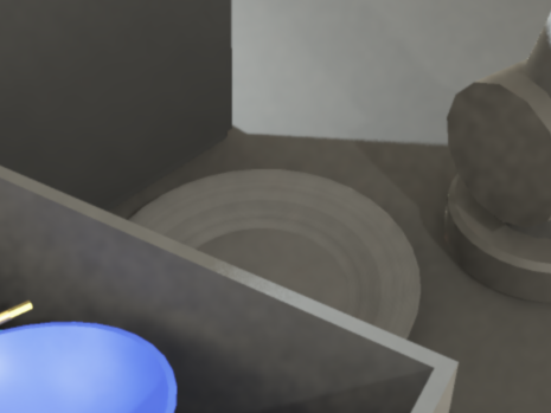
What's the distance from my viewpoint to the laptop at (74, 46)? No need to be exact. That's 46 cm.
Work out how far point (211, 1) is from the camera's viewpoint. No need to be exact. Maybe 52 cm.
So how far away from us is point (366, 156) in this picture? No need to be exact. The camera is 60 cm from point (366, 156).
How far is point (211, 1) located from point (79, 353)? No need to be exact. Roughly 28 cm.
